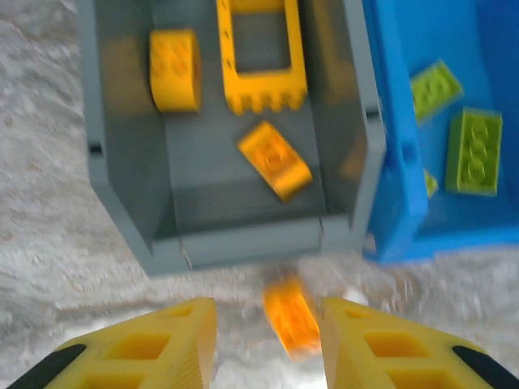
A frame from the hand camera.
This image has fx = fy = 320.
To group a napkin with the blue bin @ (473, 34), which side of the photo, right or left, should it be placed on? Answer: right
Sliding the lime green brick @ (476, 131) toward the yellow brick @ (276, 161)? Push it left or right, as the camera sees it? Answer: left
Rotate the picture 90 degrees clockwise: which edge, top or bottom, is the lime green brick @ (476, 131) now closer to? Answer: bottom
